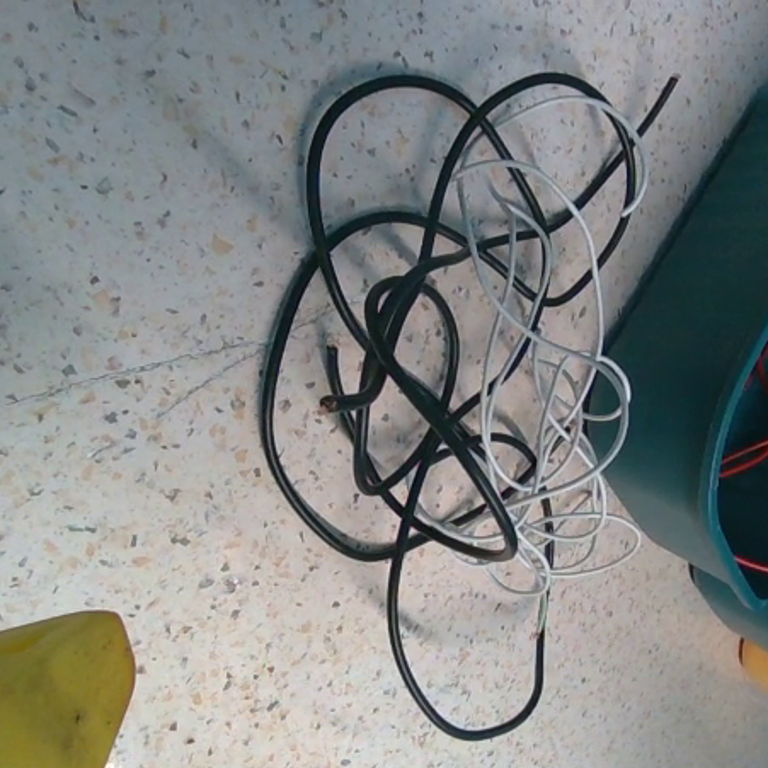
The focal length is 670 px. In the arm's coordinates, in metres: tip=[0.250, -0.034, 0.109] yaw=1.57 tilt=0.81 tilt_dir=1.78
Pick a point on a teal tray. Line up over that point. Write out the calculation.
Teal tray: at (705, 341)
Spot straight below the gripper: (166, 459)
Gap right in the picture ≈ 0.178 m
Gap up in the picture ≈ 0.009 m
Picture right, in the arm's axes = (cos(yaw), sin(yaw)) = (cos(1.57), sin(1.57)) = (0.001, 1.000)
Picture up, in the arm's axes = (-sin(yaw), cos(yaw)) = (-1.000, 0.001)
Move = gap right * picture right + gap up * picture up = 0.178 * (0.001, 1.000) + 0.009 * (-1.000, 0.001) = (-0.009, 0.178) m
New position = tip + move = (0.250, -0.034) + (-0.009, 0.178) = (0.241, 0.144) m
Length of the move = sqrt((-0.009)^2 + 0.178^2) = 0.178 m
Already lined up (within 0.02 m)? 0.178 >= 0.02, so no
